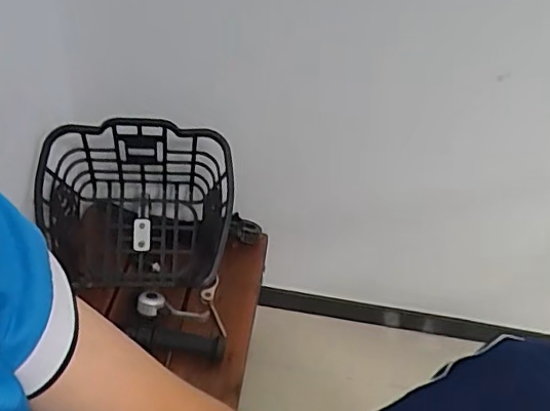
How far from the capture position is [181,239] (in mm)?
869

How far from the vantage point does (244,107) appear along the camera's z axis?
649 mm

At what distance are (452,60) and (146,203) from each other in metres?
0.57

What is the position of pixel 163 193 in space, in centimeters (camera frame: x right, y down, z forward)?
(-16.9, -1.9, 87.6)

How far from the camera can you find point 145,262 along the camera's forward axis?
84.5cm

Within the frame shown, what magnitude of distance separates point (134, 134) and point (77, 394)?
1.589ft

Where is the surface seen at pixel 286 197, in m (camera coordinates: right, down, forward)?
(0.017, -0.012, 0.822)

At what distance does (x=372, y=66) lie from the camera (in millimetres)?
454

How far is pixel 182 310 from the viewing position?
777 mm

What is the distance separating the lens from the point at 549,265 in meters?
0.97

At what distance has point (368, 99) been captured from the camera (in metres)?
0.53

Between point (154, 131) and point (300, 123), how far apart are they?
219 mm

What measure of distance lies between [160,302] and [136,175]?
0.20m

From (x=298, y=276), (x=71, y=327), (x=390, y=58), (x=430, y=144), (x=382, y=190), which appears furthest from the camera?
(x=298, y=276)

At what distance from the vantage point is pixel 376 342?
3.390ft

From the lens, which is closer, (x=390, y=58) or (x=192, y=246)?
(x=390, y=58)

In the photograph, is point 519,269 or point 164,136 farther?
point 519,269

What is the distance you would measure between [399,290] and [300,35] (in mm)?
625

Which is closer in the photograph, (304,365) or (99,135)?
(99,135)

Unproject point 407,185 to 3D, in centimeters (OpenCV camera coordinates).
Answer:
(16.4, -2.5, 71.4)

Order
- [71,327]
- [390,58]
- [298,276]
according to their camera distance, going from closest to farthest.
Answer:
[71,327], [390,58], [298,276]

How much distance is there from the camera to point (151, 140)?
0.77 meters

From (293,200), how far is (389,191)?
0.15 metres
